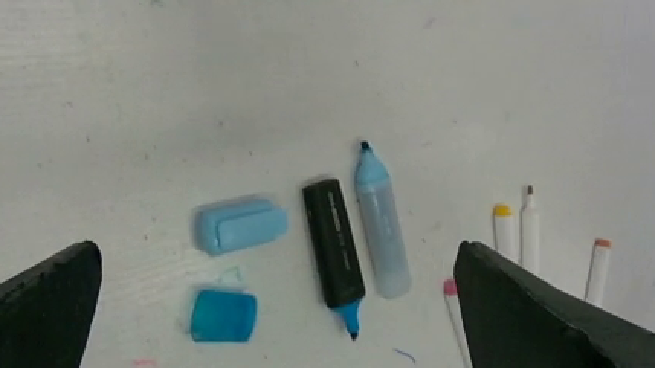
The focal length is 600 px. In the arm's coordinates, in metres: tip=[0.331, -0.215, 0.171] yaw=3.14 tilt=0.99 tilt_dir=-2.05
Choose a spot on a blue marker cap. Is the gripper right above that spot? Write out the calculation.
Blue marker cap: pixel (223, 318)
Going straight down, the gripper lands at: (101, 206)
Error right in the image: about 0.060 m
Error up in the image: about -0.060 m
Image right, in the arm's axes = (cos(yaw), sin(yaw)) = (cos(3.14), sin(3.14)) = (-1.000, 0.002)
Image up, in the arm's axes = (-sin(yaw), cos(yaw)) = (-0.002, -1.000)
Move = error right * image right + error up * image up = 0.060 * (-1.000, 0.002) + (-0.060) * (-0.002, -1.000) = (-0.060, 0.060) m
Target = tip + move = (0.331, -0.215) + (-0.060, 0.060) = (0.271, -0.155) m
Distance to move = sqrt((-0.060)^2 + 0.060^2) = 0.085 m
Lined up (within 0.02 m)? 0.085 >= 0.02, so no
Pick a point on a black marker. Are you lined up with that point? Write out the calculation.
Black marker: pixel (338, 269)
Going straight down, the gripper lands at: (101, 206)
Error right in the image: about 0.133 m
Error up in the image: about -0.042 m
Image right, in the arm's axes = (cos(yaw), sin(yaw)) = (cos(3.14), sin(3.14)) = (-1.000, 0.002)
Image up, in the arm's axes = (-sin(yaw), cos(yaw)) = (-0.002, -1.000)
Move = error right * image right + error up * image up = 0.133 * (-1.000, 0.002) + (-0.042) * (-0.002, -1.000) = (-0.133, 0.042) m
Target = tip + move = (0.331, -0.215) + (-0.133, 0.042) = (0.198, -0.173) m
Distance to move = sqrt((-0.133)^2 + 0.042^2) = 0.139 m
Lined up (within 0.02 m)? 0.139 >= 0.02, so no
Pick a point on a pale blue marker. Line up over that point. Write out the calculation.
Pale blue marker: pixel (373, 180)
Going straight down, the gripper lands at: (101, 206)
Error right in the image: about 0.160 m
Error up in the image: about 0.009 m
Image right, in the arm's axes = (cos(yaw), sin(yaw)) = (cos(3.14), sin(3.14)) = (-1.000, 0.002)
Image up, in the arm's axes = (-sin(yaw), cos(yaw)) = (-0.002, -1.000)
Move = error right * image right + error up * image up = 0.160 * (-1.000, 0.002) + 0.009 * (-0.002, -1.000) = (-0.160, -0.009) m
Target = tip + move = (0.331, -0.215) + (-0.160, -0.009) = (0.171, -0.224) m
Distance to move = sqrt((-0.160)^2 + (-0.009)^2) = 0.160 m
Lined up to begin with (within 0.02 m)? 0.160 >= 0.02, so no
